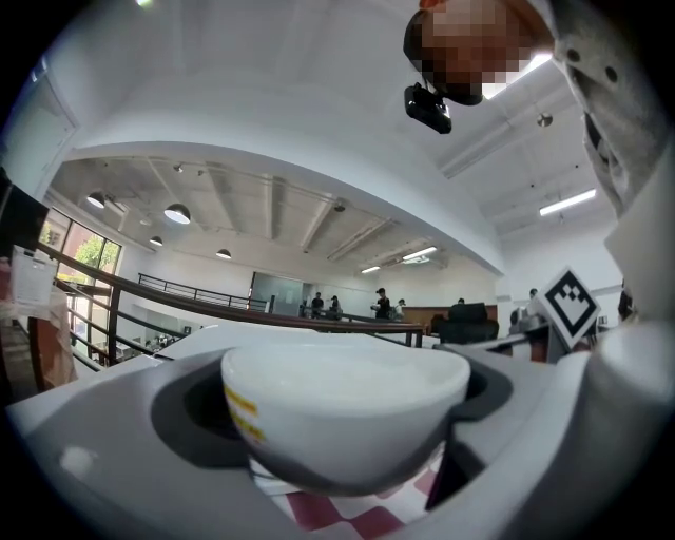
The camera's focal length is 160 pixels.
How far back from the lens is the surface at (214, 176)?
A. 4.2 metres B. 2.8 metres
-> B.
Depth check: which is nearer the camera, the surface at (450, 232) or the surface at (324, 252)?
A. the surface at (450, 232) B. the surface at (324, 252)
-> A.
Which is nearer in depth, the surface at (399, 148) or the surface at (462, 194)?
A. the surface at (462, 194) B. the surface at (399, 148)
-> B.
